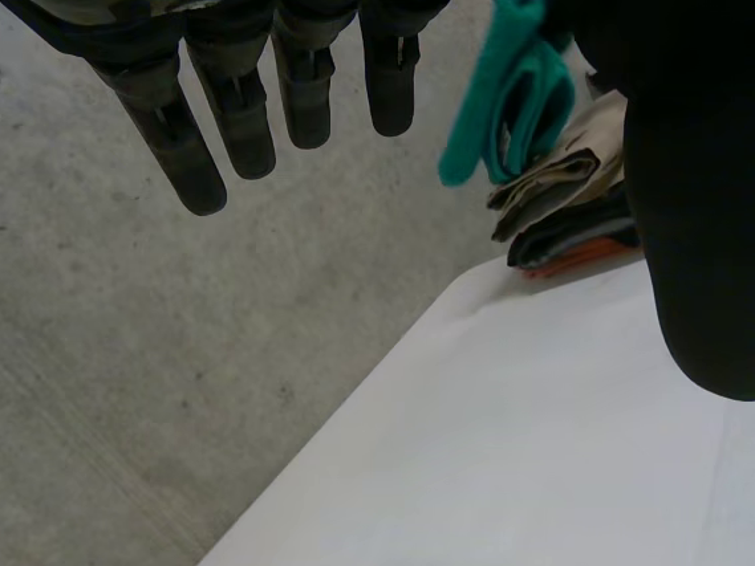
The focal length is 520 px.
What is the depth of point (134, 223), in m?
0.645
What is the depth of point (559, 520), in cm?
33.0
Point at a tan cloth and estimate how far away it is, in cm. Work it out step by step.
Location: (580, 170)
Opposite edges: (547, 154), (586, 201)
Size in pixels = √((586 − 547)² + (201 − 154)²) = 61 px
Actual size ≈ 6.9 cm
Depth = focal length × actual size / size in pixels = 520 × 6.9 / 61 = 58.8 cm
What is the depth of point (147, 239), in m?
0.652
